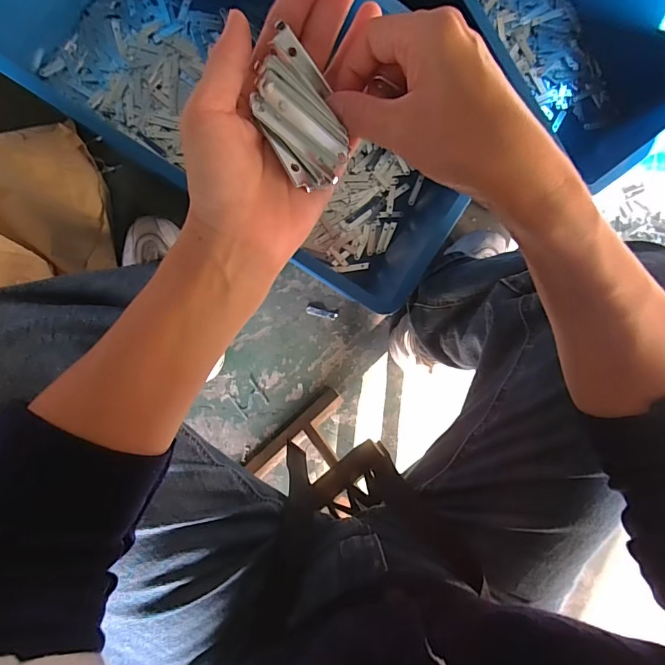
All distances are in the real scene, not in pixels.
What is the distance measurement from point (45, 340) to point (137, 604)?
0.186m

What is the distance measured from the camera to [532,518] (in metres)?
0.336

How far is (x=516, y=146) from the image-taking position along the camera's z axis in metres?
0.176

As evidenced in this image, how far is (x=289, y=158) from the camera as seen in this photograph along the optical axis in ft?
0.710

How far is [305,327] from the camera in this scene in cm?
72.4

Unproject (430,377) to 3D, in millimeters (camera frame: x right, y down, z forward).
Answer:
(164, 75, 720)

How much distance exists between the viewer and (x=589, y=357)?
9.14 inches

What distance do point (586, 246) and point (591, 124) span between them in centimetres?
70.0

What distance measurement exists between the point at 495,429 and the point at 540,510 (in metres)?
0.067

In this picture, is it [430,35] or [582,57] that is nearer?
[430,35]

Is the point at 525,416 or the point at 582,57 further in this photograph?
the point at 582,57

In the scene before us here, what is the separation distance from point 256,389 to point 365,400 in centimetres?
18.9

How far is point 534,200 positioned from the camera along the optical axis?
18.2 centimetres

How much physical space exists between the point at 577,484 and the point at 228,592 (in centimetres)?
27.8

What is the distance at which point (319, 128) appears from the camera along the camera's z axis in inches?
8.63

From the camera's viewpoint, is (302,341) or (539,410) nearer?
(539,410)

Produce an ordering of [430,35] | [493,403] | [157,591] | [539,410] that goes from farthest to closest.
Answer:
[493,403], [539,410], [157,591], [430,35]

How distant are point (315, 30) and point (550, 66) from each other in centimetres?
66.5

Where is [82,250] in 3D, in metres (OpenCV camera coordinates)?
(-0.346, -0.114, 0.598)

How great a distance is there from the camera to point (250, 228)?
0.205 m

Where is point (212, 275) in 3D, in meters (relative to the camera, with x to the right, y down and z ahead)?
(-0.058, -0.028, 0.208)

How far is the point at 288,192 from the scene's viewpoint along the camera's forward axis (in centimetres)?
21.6

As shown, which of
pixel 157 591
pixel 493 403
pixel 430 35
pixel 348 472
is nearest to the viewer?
pixel 430 35
